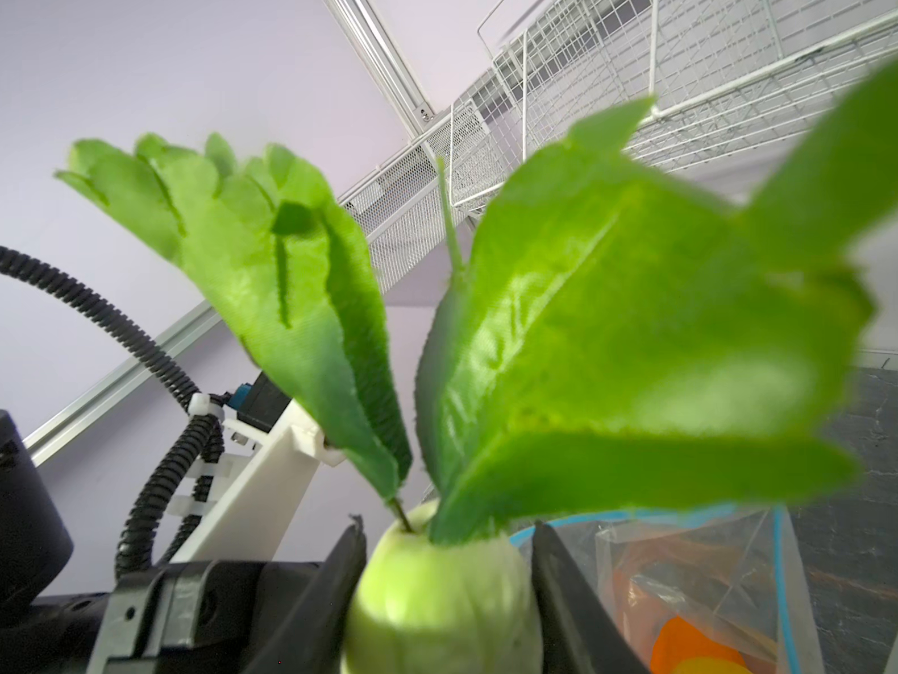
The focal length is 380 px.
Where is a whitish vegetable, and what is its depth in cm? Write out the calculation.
Location: (442, 619)
Endpoints: (351, 602), (535, 602)
Size in the image = 535 - 351 = 184 px
True size ≈ 3.4 cm
Depth = focal length · true size / size in the image = 380 · 3.4 / 184 = 7.0 cm
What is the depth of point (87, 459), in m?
0.442
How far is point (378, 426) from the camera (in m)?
0.073
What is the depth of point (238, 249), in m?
0.059
